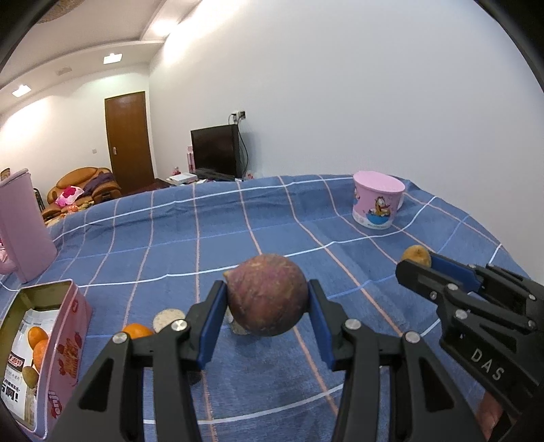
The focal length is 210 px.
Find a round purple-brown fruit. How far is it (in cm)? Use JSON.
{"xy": [267, 287], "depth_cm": 9.8}
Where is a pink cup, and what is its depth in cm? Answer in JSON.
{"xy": [378, 192], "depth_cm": 30.6}
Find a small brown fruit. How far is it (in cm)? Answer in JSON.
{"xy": [416, 254], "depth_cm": 11.8}
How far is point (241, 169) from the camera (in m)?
1.708
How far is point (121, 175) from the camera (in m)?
3.299
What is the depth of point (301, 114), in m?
1.135
